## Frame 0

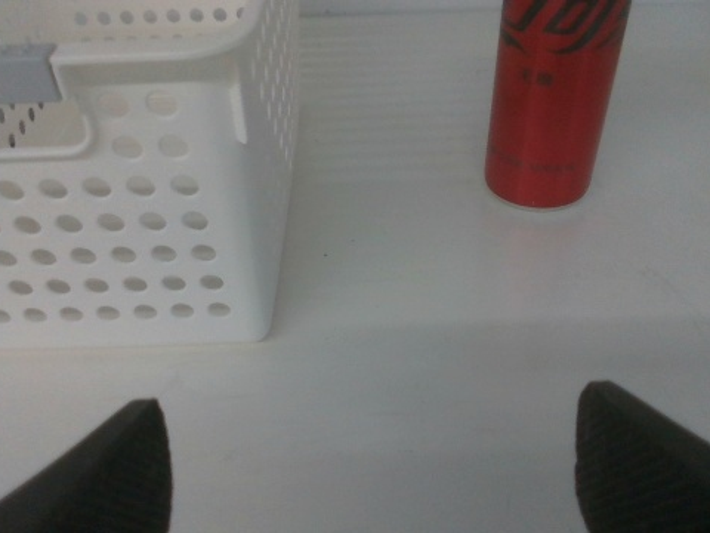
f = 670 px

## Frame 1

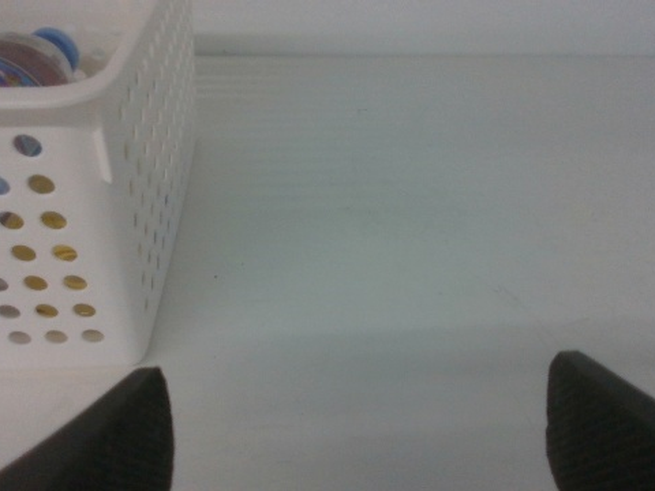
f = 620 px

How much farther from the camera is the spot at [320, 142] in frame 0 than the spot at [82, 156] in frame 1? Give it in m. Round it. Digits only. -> 0.22
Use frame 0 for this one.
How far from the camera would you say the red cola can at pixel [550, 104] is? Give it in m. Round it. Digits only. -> 0.30
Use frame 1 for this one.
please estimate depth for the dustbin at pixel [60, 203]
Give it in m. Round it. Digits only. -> 0.23
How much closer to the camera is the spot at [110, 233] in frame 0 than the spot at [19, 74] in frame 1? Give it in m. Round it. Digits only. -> 0.05
